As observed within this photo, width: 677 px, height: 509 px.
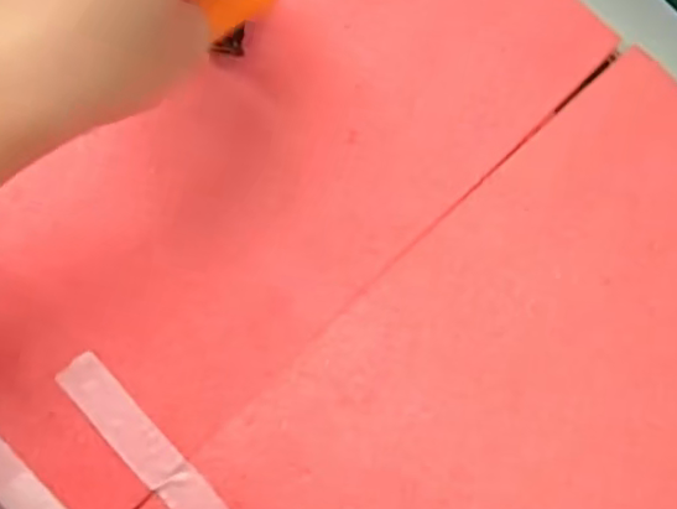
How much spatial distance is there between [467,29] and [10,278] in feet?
0.79

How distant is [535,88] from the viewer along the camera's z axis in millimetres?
337

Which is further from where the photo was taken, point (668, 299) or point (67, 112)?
point (668, 299)

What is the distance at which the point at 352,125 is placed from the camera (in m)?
0.34

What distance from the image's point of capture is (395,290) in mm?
327

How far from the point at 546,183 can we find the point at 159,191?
181mm

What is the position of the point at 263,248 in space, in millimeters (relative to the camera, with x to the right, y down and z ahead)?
(-35, -3, 331)

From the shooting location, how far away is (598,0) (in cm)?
34.9

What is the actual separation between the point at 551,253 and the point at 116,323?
0.20m

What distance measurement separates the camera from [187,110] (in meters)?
0.34

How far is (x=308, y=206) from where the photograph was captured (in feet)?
1.10

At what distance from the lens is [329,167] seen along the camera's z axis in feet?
1.10

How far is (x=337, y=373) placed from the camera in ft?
1.06

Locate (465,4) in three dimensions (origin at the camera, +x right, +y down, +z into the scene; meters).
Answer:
(0.062, -0.120, 0.343)

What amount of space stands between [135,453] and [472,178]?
197mm

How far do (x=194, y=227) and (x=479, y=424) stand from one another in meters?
0.16

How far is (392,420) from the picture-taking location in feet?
1.05

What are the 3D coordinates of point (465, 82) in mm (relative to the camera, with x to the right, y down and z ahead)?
(61, -82, 339)

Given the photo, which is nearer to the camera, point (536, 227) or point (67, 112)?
point (67, 112)

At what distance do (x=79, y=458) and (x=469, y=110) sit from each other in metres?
0.24

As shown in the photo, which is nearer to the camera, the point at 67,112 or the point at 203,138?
the point at 67,112
